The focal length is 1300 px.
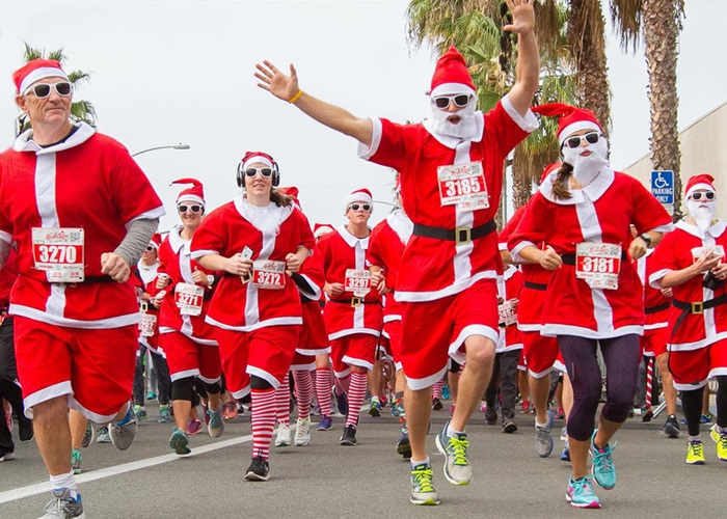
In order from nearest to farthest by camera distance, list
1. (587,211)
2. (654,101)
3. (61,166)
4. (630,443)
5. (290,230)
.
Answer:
1. (61,166)
2. (587,211)
3. (290,230)
4. (630,443)
5. (654,101)

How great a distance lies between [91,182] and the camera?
6504mm

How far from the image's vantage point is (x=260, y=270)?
9.52m

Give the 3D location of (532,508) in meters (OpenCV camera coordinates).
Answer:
(0.94, 1.38, 7.23)

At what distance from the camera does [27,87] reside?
6.64 meters

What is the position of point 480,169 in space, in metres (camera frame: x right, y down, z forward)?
(0.65, -0.50, 7.23)

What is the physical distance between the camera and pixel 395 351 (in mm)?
11781

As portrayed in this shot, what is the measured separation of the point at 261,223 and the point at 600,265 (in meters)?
2.93

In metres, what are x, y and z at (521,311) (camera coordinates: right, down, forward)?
(1.35, 0.45, 11.05)

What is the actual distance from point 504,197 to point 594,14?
18361mm

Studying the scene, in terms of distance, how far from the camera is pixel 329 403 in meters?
13.5

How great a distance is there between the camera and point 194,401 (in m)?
11.0

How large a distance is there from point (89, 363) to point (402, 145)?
215 centimetres

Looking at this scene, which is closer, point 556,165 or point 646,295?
point 556,165

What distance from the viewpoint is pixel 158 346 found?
47.4 ft

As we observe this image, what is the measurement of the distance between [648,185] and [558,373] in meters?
21.7

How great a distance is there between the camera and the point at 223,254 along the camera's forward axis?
9695mm

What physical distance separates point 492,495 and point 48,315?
2.94 meters

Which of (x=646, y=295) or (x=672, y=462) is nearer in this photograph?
(x=672, y=462)

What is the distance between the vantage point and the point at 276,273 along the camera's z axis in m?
9.56

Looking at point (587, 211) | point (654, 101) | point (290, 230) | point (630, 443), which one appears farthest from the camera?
point (654, 101)

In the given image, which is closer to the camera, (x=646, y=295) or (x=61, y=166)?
(x=61, y=166)

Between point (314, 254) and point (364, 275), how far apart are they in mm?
1740
